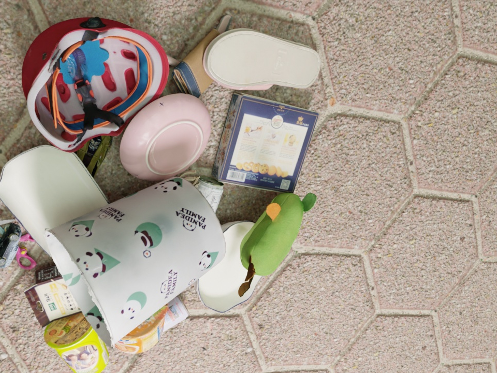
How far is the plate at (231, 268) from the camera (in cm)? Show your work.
Edges: (253, 222), (213, 310)
Real span ≈ 20.6 cm
Apparent span = √((253 − 213)² + (310 − 222)²) = 97 px
Focal length ≈ 480 px
Depth = focal length × real span ÷ apparent span = 480 × 20.6 ÷ 97 = 101.9 cm
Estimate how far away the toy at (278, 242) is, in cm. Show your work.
Edges: (313, 194), (238, 294)
Real span ≈ 25.6 cm
Apparent span = √((313 − 238)² + (294 − 194)²) = 125 px
Depth = focal length × real span ÷ apparent span = 480 × 25.6 ÷ 125 = 98.3 cm
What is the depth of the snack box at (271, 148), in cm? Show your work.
Edges: (274, 101), (251, 187)
Real span ≈ 18.5 cm
Apparent span = √((274 − 251)² + (187 − 101)²) = 89 px
Depth = focal length × real span ÷ apparent span = 480 × 18.5 ÷ 89 = 99.8 cm
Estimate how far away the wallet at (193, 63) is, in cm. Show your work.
Edges: (220, 32), (174, 80)
Real span ≈ 12.3 cm
Apparent span = √((220 − 174)² + (80 − 32)²) = 66 px
Depth = focal length × real span ÷ apparent span = 480 × 12.3 ÷ 66 = 89.5 cm
